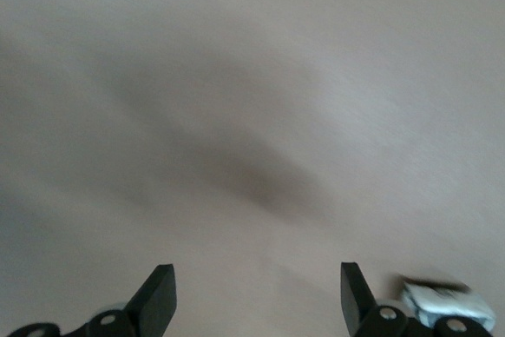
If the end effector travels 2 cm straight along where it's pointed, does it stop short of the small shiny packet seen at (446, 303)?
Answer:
Yes
